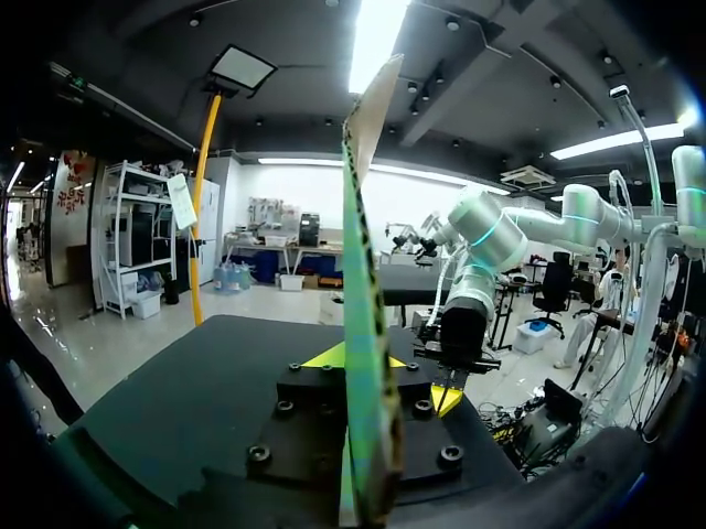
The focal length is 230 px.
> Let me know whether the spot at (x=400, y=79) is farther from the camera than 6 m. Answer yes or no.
No.
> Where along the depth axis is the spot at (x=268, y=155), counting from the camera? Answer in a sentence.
It's about 4.44 m away.
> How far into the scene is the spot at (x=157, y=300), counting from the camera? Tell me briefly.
2.09 m or so.
